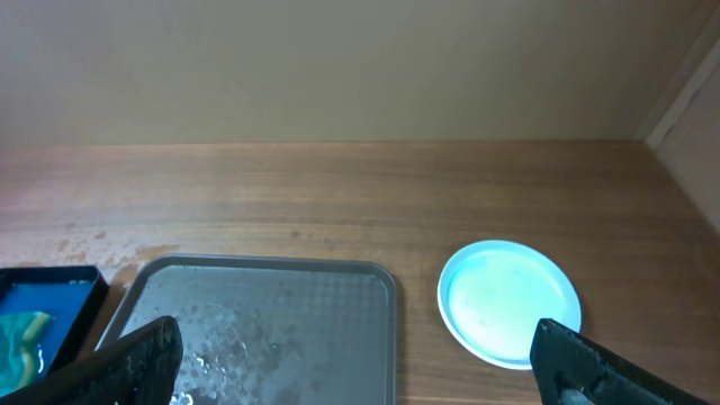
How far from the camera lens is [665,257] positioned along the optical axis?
561mm

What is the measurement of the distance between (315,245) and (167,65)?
0.441 metres

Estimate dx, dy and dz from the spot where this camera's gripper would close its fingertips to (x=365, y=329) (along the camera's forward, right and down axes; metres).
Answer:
(0.409, 0.012, 0.142)

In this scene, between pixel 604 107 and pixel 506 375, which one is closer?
pixel 506 375

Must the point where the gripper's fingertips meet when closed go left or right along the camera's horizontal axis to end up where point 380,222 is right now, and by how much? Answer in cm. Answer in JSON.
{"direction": "right", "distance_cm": 4.2}

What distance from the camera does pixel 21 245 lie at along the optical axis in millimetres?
639

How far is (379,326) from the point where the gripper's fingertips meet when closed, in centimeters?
43.4

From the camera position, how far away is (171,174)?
749mm

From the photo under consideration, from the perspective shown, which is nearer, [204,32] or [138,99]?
[204,32]

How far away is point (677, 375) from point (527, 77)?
503 millimetres

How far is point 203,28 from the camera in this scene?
62.4 cm

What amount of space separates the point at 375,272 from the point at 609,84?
56.1 centimetres

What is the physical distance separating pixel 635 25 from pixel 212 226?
79.0 cm

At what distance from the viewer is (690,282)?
52.9cm

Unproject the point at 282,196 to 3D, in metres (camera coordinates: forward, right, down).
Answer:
(0.690, -0.139, -0.009)

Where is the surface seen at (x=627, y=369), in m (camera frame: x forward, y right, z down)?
(0.066, 0.049, 0.031)

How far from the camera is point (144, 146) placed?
0.817 metres

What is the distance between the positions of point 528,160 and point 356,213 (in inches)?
14.47

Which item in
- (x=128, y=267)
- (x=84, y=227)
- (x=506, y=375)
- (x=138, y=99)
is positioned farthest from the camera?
(x=138, y=99)

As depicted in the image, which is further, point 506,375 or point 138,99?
point 138,99

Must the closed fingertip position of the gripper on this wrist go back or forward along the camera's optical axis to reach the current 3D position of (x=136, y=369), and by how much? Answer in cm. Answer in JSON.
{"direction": "back", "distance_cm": 1.9}

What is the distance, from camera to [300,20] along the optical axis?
0.610m

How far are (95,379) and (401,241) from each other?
556 millimetres

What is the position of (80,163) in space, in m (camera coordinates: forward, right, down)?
(0.791, -0.604, -0.082)

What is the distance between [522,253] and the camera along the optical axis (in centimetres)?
55.2

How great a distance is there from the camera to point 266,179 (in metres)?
0.725

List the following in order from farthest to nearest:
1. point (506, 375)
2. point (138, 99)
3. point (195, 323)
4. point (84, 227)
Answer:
point (138, 99) → point (84, 227) → point (195, 323) → point (506, 375)
